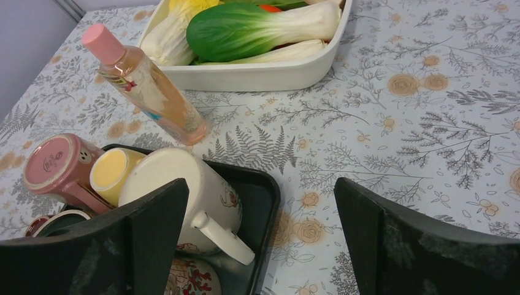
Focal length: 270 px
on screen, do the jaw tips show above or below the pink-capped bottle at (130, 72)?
below

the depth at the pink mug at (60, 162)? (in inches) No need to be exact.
13 inches

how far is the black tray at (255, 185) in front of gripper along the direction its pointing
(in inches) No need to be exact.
4 inches

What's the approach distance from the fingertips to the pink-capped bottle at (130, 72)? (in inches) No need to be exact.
7 inches

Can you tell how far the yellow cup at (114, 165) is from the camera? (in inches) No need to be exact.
12 inches

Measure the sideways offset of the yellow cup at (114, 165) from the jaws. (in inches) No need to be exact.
left by 7 inches

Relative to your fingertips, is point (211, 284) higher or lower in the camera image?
lower

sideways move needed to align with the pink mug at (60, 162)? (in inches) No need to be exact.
left by 10 inches

